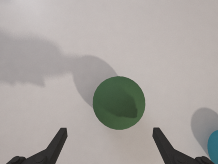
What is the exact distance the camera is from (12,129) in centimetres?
15.7

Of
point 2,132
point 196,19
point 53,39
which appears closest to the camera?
point 2,132

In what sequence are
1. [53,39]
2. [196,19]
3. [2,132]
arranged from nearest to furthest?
[2,132]
[53,39]
[196,19]

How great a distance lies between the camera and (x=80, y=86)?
18.4cm

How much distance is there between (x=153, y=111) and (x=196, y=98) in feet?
0.274

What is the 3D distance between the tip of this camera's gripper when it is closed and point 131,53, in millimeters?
144

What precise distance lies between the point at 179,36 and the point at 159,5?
0.248 feet

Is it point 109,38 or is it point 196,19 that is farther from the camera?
point 196,19

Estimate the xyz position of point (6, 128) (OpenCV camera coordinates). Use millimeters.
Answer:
(-132, 59, 157)

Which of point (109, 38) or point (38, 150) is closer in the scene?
point (38, 150)

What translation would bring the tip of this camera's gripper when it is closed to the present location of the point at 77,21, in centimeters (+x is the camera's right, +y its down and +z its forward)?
(-5.5, -14.8, 10.1)

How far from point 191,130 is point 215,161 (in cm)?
5.0

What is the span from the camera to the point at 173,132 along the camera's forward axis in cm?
18.9

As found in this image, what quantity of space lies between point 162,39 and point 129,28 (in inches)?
2.52

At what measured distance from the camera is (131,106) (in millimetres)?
123

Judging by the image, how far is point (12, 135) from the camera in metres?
0.156

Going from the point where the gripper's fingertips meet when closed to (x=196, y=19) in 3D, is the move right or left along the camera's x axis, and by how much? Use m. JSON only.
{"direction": "right", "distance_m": 0.180}

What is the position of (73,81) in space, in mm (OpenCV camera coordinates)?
(-54, -1, 184)

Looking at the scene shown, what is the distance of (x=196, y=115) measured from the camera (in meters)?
0.202

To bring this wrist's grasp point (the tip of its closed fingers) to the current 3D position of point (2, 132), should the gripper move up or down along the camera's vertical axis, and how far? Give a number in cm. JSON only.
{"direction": "down", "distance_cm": 1.9}

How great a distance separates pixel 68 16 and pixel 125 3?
0.112 metres

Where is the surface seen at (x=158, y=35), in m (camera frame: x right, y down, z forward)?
(0.093, -0.087, 0.229)

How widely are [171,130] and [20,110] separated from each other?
0.723ft

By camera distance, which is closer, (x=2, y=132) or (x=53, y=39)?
(x=2, y=132)

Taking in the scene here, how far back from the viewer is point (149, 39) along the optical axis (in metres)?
0.224

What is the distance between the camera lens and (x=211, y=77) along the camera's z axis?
0.224 meters

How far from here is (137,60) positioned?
21.0cm
